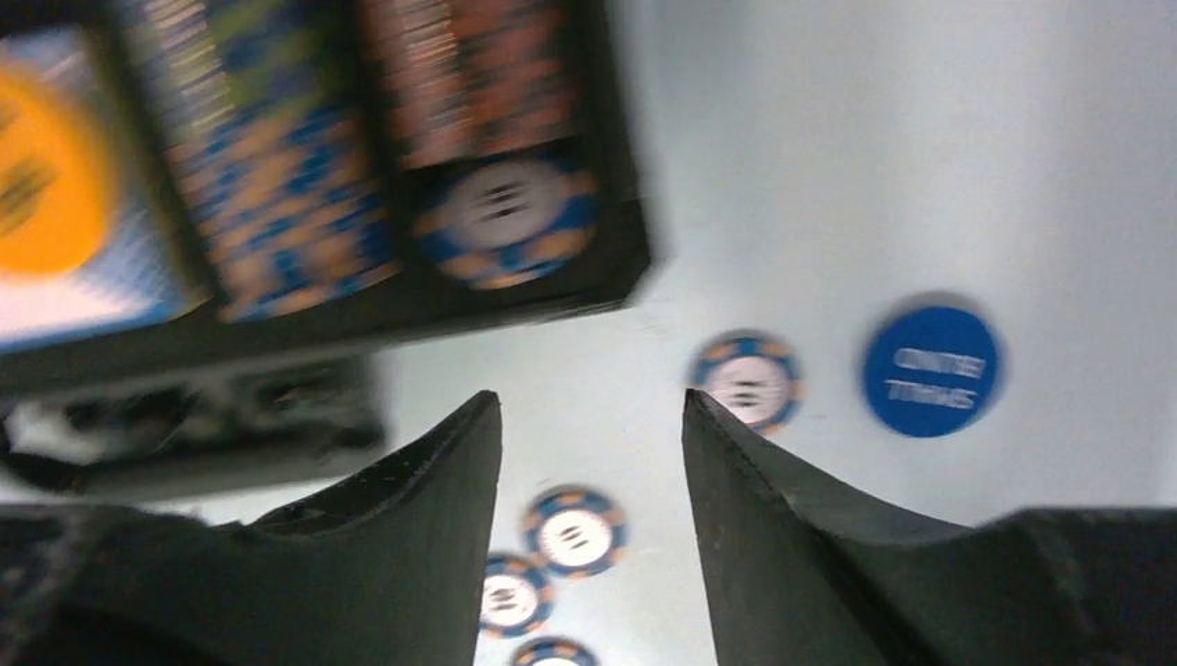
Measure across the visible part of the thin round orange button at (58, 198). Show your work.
True size ≈ 4.0 cm
Opposite edges: (58, 96), (58, 272)
Size in the image = 272 - 96 = 176 px
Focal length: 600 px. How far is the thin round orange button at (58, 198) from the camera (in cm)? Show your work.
Depth = focal length * true size / size in the image = 600 * 4.0 / 176 = 13.6 cm
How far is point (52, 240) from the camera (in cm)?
13.7
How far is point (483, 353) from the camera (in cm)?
21.5
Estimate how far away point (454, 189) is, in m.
0.14
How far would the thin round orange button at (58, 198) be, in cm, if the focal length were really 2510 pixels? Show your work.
Depth = focal length * true size / size in the image = 2510 * 4.0 / 176 = 57.0 cm
